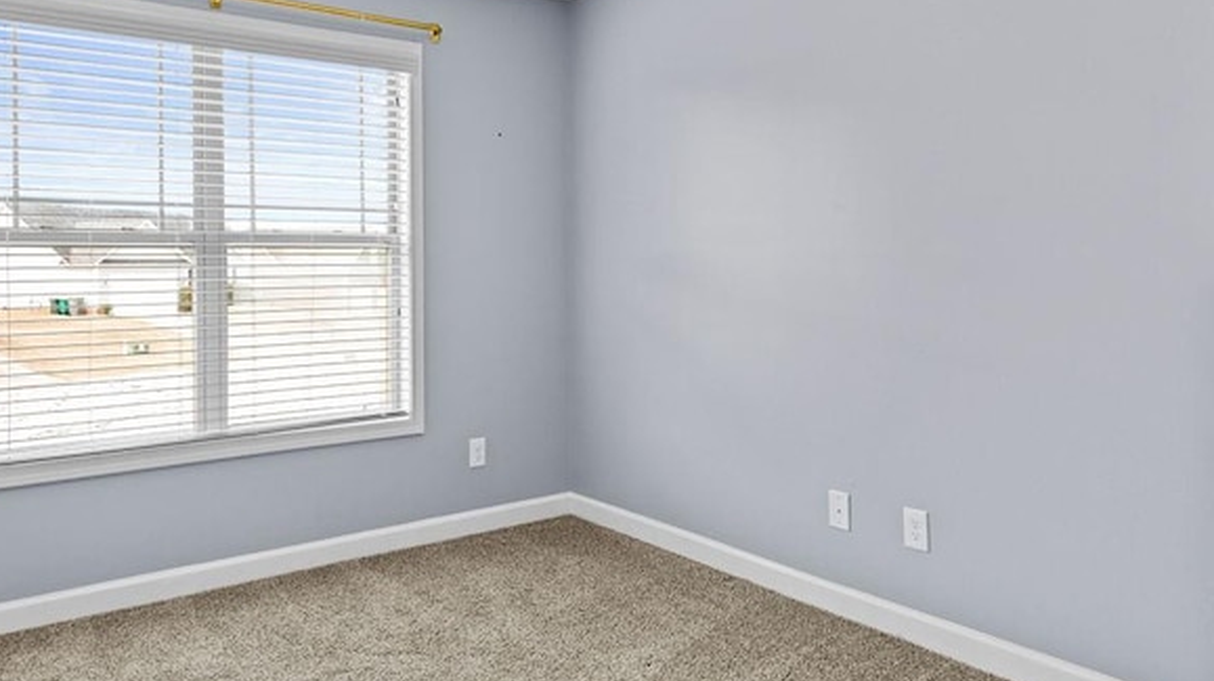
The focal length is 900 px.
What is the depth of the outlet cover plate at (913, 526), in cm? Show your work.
Edges: (915, 508), (916, 551)
True size ≈ 12.9 cm
Apparent size = √((916 − 915)² + (551 − 508)²) = 43 px
Distance = focal length × true size / apparent size = 900 × 12.9 / 43 = 270.0 cm
